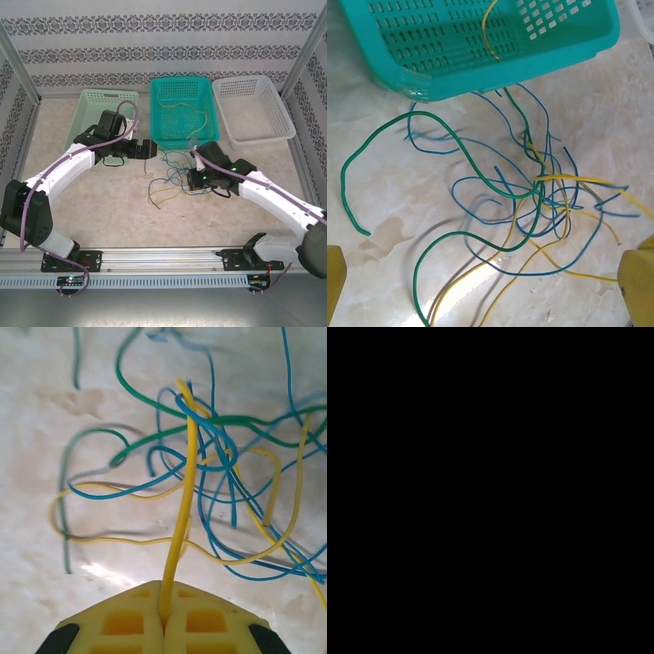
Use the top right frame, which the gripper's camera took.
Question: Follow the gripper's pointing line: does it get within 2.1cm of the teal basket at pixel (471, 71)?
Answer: no

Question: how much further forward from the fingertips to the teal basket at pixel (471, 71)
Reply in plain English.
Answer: The approach-axis offset between the TCP and the teal basket at pixel (471, 71) is 4.3in.

